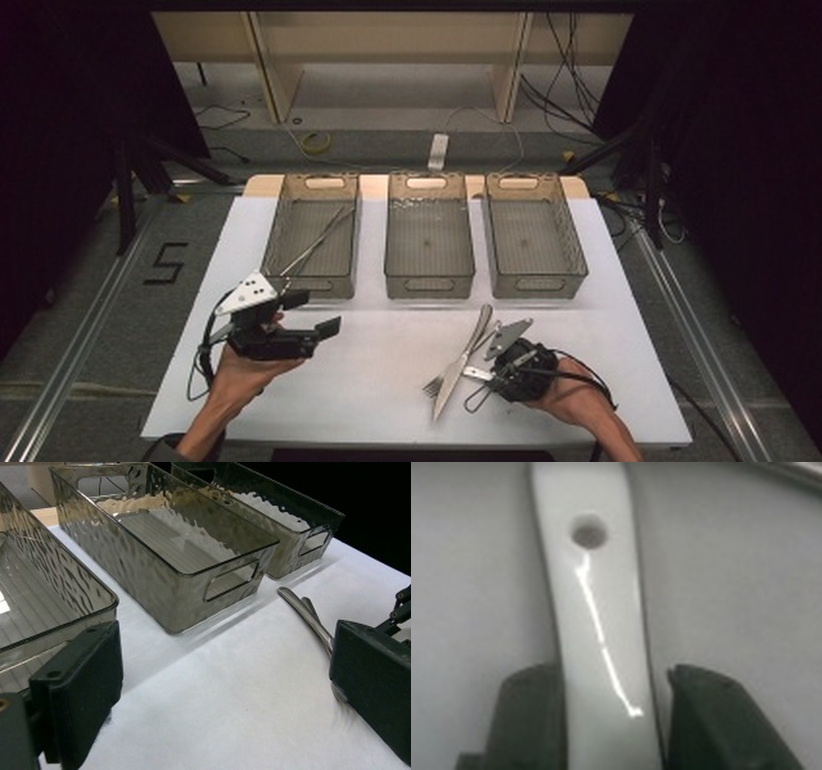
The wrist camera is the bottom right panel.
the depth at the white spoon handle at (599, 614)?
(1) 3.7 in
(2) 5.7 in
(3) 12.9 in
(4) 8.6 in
1
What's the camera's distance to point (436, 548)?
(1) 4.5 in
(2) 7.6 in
1
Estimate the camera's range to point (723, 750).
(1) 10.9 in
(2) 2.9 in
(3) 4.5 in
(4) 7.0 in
2
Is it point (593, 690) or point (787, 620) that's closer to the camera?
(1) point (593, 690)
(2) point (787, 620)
1
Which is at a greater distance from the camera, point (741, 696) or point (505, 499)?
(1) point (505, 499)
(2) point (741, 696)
1
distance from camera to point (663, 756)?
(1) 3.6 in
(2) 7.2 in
1
